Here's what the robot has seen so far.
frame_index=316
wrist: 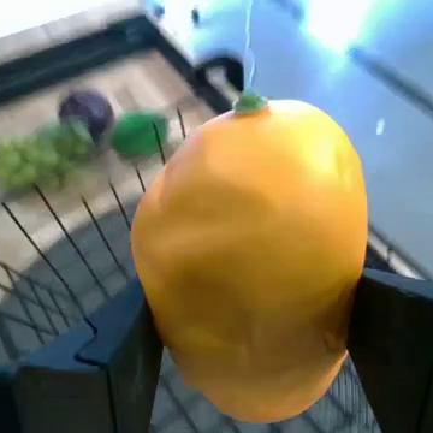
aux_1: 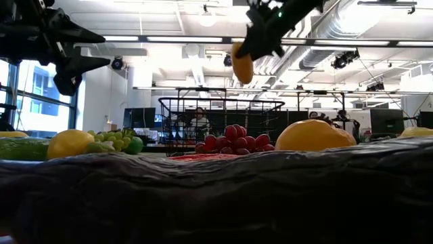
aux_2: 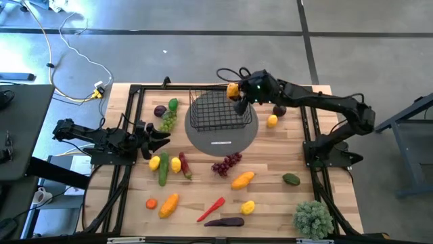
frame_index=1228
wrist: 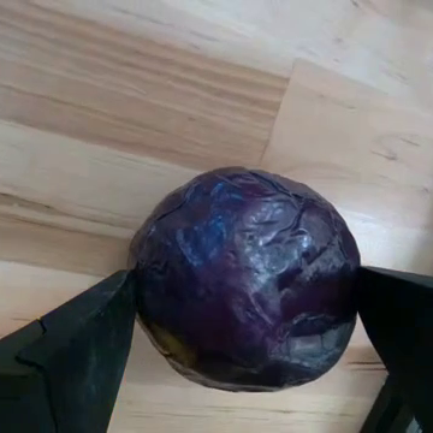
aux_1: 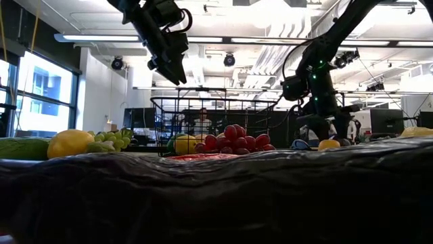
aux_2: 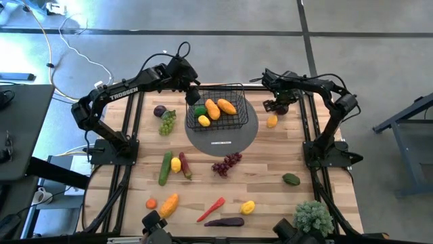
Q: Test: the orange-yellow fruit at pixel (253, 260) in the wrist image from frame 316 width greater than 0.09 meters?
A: No
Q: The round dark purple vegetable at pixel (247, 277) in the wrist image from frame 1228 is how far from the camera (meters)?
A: About 0.088 meters
